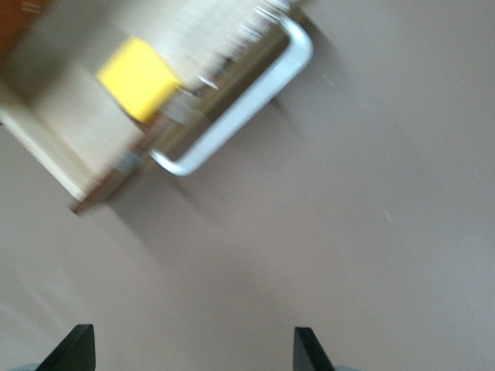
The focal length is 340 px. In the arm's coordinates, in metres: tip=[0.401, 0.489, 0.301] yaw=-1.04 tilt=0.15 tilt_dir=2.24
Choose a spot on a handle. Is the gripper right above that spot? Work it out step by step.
Handle: at (294, 57)
Going straight down, the gripper lands at: (243, 225)
Error right in the image ≈ 0.054 m
Error up in the image ≈ 0.173 m
Image right, in the arm's axes = (cos(yaw), sin(yaw)) = (cos(-1.04), sin(-1.04)) = (0.506, -0.862)
Image up, in the arm's axes = (-sin(yaw), cos(yaw)) = (0.862, 0.506)
Move = error right × image right + error up × image up = 0.054 × (0.506, -0.862) + 0.173 × (0.862, 0.506) = (0.176, 0.041) m
Target = tip + move = (0.401, 0.489) + (0.176, 0.041) = (0.577, 0.530) m
Length of the move = √(0.176² + 0.041²) = 0.181 m
Lined up (within 0.02 m)? 0.181 ≥ 0.02, so no
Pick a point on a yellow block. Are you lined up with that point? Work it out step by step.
Yellow block: at (134, 74)
Going straight down, the gripper lands at: (243, 225)
Error right in the image ≈ -0.079 m
Error up in the image ≈ 0.158 m
Image right, in the arm's axes = (cos(yaw), sin(yaw)) = (cos(-1.04), sin(-1.04)) = (0.506, -0.862)
Image up, in the arm's axes = (-sin(yaw), cos(yaw)) = (0.862, 0.506)
Move = error right × image right + error up × image up = -0.079 × (0.506, -0.862) + 0.158 × (0.862, 0.506) = (0.096, 0.148) m
Target = tip + move = (0.401, 0.489) + (0.096, 0.148) = (0.497, 0.637) m
Length of the move = √(0.096² + 0.148²) = 0.176 m
Lined up (within 0.02 m)? 0.176 ≥ 0.02, so no
